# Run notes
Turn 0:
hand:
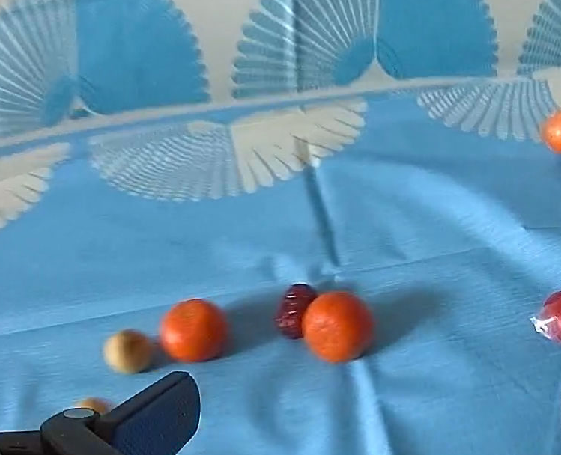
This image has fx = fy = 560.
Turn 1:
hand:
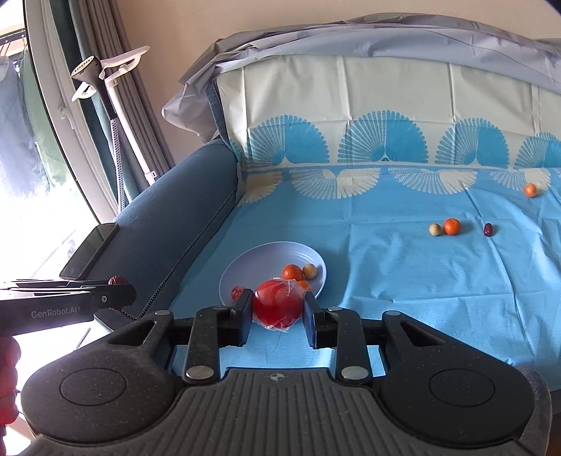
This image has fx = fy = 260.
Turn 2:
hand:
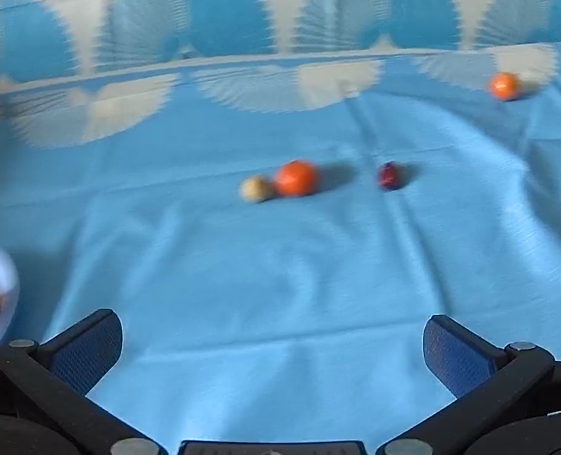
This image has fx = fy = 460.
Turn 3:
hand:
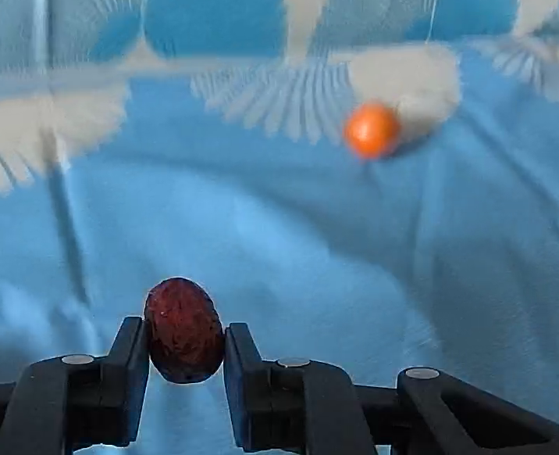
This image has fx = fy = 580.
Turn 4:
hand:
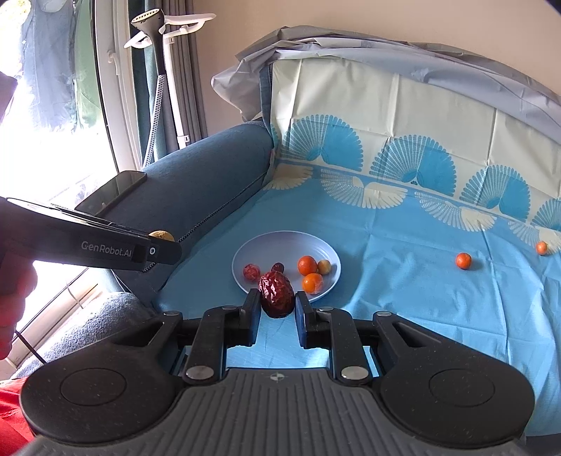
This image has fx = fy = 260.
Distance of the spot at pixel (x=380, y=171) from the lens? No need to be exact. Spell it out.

seventy-three centimetres

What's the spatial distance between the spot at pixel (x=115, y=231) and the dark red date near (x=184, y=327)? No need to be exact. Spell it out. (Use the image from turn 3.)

nineteen centimetres

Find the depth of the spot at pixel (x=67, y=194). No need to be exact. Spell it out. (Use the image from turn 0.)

forty-seven centimetres

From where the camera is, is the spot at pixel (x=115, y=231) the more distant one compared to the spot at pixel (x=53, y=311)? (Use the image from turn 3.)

yep

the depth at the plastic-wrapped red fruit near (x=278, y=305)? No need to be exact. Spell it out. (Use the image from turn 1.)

thirteen centimetres

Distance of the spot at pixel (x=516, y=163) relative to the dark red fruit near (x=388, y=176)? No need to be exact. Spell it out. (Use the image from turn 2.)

fourteen centimetres

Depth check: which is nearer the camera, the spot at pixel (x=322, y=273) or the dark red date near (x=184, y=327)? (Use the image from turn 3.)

the dark red date near (x=184, y=327)

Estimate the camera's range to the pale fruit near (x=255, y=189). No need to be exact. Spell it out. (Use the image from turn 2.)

forty-three centimetres

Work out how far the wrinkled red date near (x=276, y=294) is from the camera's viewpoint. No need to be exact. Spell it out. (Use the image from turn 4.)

thirteen centimetres

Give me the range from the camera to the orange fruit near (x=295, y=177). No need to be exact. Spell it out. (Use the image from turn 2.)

forty-three centimetres

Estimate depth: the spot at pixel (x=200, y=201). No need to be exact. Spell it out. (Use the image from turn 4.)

fifty-five centimetres

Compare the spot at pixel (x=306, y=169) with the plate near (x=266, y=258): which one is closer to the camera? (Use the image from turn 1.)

the plate near (x=266, y=258)

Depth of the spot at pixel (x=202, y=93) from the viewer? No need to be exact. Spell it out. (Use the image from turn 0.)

fifty-three centimetres

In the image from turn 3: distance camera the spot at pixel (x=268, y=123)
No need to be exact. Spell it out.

forty-one centimetres

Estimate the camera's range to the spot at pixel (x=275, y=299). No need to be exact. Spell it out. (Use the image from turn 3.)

twenty-eight centimetres

